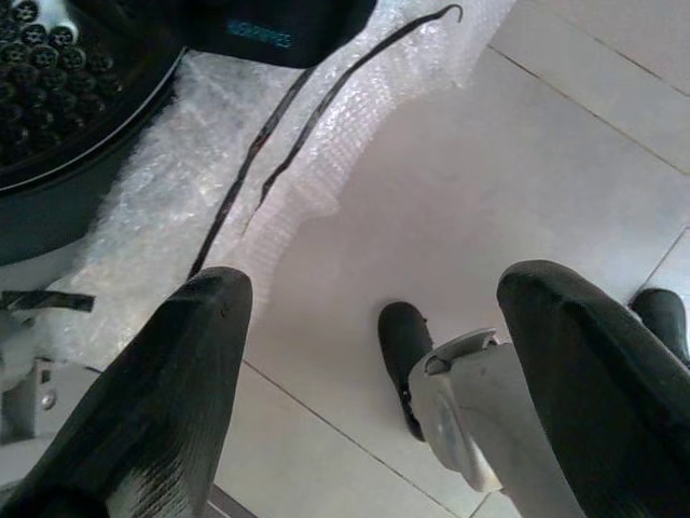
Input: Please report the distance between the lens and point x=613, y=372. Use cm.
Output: Roughly 6.3 cm
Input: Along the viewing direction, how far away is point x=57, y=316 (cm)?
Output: Roughly 25.4 cm
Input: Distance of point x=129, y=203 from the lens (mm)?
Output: Roughly 269 mm
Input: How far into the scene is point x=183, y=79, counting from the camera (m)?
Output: Roughly 0.280 m
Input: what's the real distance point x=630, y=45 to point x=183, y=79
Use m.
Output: Roughly 0.585 m
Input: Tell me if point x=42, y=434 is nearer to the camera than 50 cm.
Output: Yes
